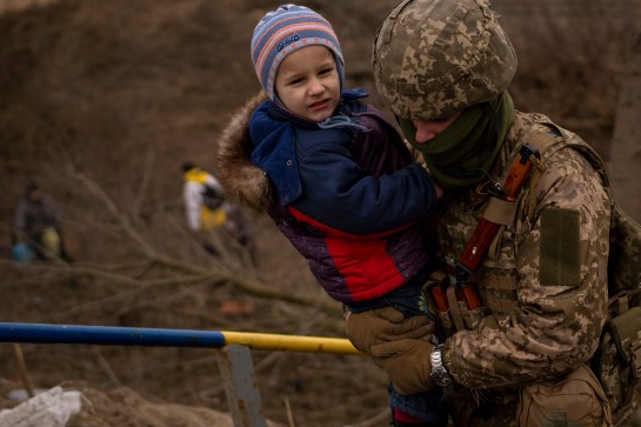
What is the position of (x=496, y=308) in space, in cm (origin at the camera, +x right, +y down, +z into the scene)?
(45, 24, 201)

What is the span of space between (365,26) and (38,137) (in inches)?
264

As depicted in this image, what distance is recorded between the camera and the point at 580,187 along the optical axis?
1.81 metres

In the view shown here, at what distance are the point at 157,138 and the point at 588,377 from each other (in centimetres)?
1550

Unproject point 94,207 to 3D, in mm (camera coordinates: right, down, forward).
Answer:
(-2434, -58, 9048)

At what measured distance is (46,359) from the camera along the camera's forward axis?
7.64m

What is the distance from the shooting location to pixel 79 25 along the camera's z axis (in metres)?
20.3

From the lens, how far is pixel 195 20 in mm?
20631

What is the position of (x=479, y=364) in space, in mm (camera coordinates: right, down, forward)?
(377, 358, 1876)

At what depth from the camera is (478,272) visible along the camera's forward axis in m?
2.03

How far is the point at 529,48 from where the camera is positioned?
11513 mm

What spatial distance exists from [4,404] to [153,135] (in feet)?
43.2

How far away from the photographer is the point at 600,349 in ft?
6.58

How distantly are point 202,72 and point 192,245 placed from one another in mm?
12404

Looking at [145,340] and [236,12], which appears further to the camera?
[236,12]

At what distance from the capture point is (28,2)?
21.7 metres

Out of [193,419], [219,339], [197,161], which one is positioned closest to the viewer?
[219,339]

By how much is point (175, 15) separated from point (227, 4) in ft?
4.55

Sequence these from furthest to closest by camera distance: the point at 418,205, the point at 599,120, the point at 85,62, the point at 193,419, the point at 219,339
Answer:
the point at 85,62 > the point at 599,120 > the point at 193,419 > the point at 219,339 > the point at 418,205

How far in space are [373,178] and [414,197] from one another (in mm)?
108

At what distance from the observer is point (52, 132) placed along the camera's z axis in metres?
16.0

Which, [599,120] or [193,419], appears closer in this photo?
[193,419]

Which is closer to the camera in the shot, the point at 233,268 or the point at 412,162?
the point at 412,162
